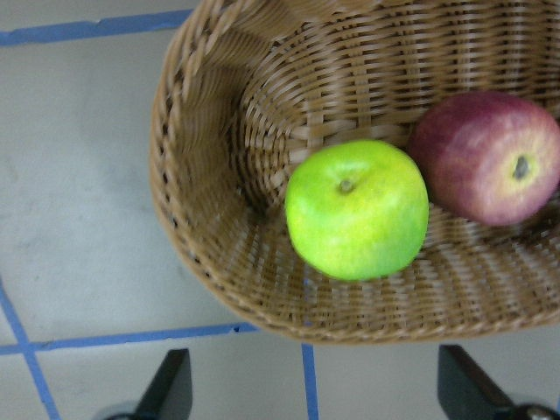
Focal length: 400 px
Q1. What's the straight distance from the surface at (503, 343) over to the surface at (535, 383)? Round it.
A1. 6cm.

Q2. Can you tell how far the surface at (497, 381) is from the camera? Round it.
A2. 36cm.

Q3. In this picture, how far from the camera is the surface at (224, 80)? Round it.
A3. 23cm.

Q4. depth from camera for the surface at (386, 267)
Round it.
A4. 22cm.

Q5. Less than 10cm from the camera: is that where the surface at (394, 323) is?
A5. No.

